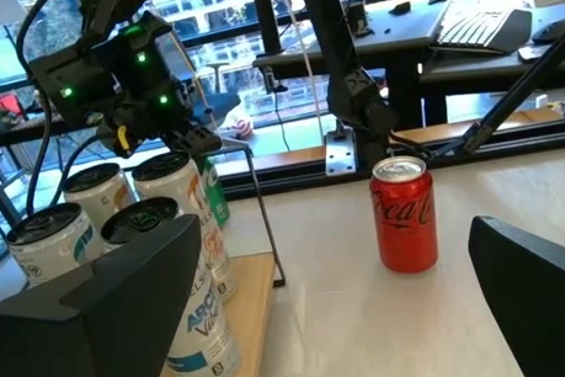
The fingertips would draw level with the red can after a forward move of 26.9 cm.
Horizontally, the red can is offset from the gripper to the right.
